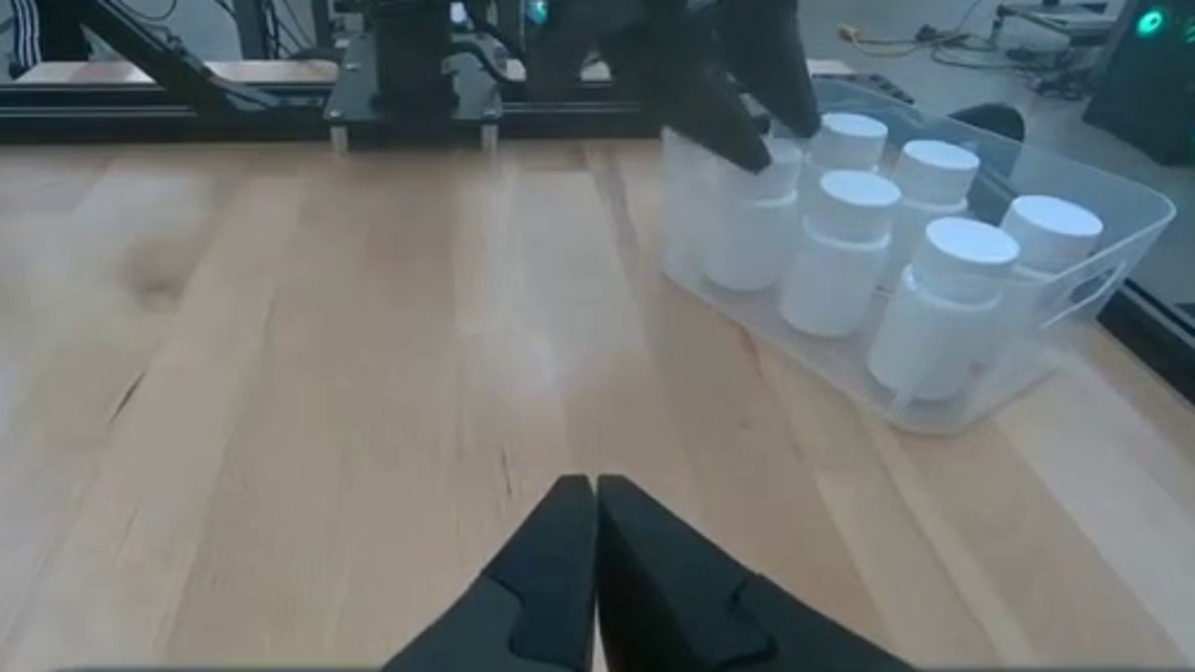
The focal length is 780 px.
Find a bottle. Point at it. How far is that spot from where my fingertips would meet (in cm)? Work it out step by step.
Where the fingertips would meet: pixel (600, 533), depth ≈ 10.9 cm
Bottle: pixel (846, 218), depth ≈ 34.6 cm
Forward = object depth - fingertip depth = 34.6 - 10.9 = 23.7 cm
Right of the fingertips ≈ 13.2 cm
Down from the fingertips ≈ -9.9 cm
Total distance = √(forward² + right² + down²) = √(23.7² + 13.2² + (-9.9)²) = 28.9 cm
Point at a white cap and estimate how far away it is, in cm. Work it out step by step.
Pixel: (936, 168)
Edge pixels: (899, 163), (973, 182)
Span in the image = √((973 - 899)² + (182 - 163)²) = 76 px
Real span ≈ 3.5 cm
Distance from the camera = focal length × real span / span in the image = 780 × 3.5 / 76 = 35.9 cm
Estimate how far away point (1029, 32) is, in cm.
363.3
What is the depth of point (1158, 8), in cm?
286.4
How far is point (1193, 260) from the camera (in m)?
2.299
